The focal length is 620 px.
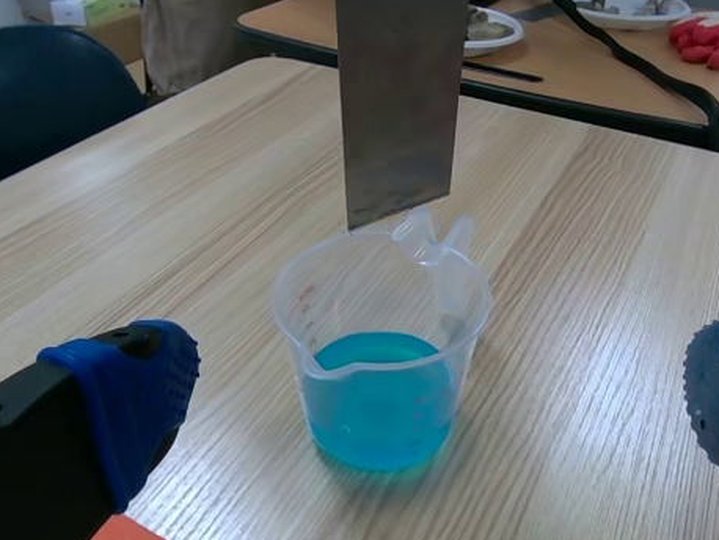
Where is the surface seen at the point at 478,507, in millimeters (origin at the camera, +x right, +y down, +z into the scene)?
(55, 110, 275)

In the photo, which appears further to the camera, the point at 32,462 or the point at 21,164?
the point at 21,164

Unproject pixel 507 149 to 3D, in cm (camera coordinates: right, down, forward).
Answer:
(13.4, -10.8, 56.1)

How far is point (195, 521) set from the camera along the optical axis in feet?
0.902

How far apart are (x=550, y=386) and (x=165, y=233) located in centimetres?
29.5

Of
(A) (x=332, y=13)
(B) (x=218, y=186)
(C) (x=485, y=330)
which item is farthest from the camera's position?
(A) (x=332, y=13)

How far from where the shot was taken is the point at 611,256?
16.82 inches

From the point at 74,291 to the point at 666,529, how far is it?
1.220 feet

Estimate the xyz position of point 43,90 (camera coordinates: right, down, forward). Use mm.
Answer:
(-294, -166, 602)

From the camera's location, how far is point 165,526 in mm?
273

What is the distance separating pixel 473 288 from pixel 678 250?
0.236m

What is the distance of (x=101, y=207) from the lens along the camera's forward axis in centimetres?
49.5

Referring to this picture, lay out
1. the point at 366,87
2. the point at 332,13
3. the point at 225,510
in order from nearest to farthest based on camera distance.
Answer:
the point at 366,87, the point at 225,510, the point at 332,13

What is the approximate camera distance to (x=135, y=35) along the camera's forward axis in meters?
2.041

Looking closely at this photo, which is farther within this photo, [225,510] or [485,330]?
[485,330]

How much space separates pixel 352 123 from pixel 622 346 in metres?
0.237

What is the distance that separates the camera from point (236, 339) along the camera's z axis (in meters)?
0.371

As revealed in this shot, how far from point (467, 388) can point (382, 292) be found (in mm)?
72

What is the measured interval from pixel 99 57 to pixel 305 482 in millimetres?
525

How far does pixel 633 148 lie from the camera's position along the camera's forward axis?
0.559m

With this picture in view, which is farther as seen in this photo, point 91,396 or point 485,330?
point 485,330

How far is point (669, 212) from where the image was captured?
473 mm

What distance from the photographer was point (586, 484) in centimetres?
28.2
